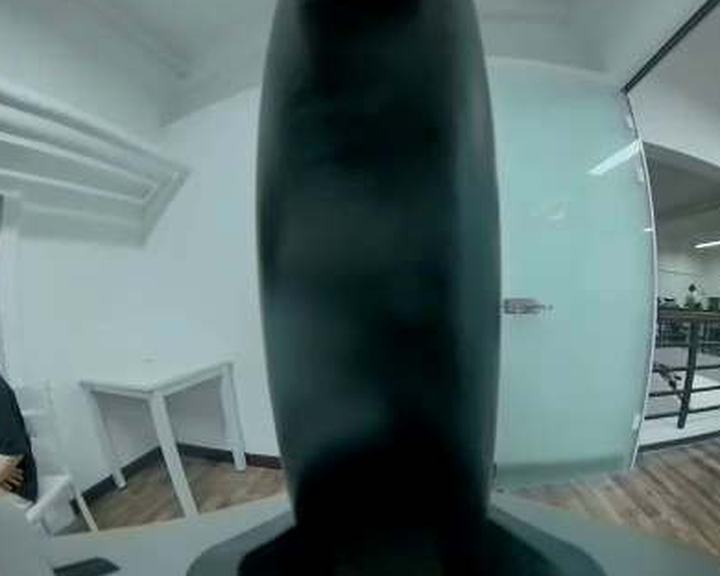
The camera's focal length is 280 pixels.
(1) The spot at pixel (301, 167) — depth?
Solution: 7.1 cm
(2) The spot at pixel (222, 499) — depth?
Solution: 126.6 cm
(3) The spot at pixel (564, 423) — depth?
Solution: 115.9 cm
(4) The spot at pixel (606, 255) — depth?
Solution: 115.8 cm
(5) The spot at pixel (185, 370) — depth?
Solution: 142.3 cm
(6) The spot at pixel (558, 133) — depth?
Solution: 125.6 cm
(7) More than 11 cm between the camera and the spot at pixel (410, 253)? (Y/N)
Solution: N
